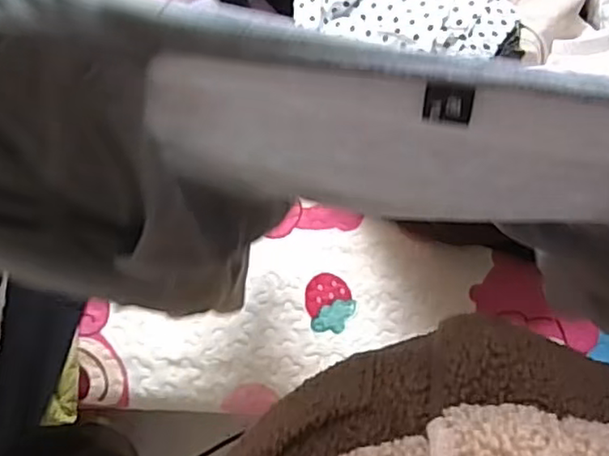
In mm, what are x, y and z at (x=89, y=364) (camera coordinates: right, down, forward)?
(-278, 184, 928)

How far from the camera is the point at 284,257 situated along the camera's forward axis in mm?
907

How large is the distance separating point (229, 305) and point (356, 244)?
9.20 inches

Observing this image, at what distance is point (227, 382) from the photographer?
2.925 ft

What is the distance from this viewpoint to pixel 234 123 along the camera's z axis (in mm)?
253

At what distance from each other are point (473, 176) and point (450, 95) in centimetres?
6.3

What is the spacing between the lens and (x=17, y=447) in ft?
3.027

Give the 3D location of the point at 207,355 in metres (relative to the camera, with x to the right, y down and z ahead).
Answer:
(-0.120, 0.171, 0.899)

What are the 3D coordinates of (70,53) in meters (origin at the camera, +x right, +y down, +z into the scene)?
(-0.068, -0.053, 0.207)

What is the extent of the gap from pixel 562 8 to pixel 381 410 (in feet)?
2.202

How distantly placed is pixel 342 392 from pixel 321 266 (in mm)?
585

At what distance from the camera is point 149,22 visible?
19.8cm

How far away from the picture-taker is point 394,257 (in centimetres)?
89.5

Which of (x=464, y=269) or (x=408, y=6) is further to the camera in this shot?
(x=464, y=269)

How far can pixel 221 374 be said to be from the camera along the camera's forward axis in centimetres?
89.4

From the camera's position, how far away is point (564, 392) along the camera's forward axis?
28.9 centimetres

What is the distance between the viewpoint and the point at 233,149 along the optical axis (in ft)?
0.878

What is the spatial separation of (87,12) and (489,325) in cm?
25.5

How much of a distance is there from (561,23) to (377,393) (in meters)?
0.656
